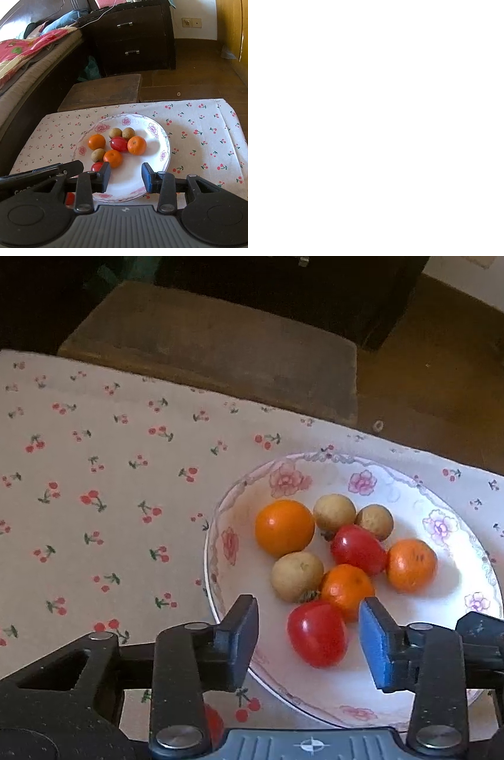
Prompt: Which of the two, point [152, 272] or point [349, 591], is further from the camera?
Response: point [152, 272]

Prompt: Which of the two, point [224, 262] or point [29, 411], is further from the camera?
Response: point [224, 262]

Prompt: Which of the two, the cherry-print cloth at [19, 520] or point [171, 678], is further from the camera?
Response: the cherry-print cloth at [19, 520]

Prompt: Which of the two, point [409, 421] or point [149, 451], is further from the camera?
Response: point [409, 421]

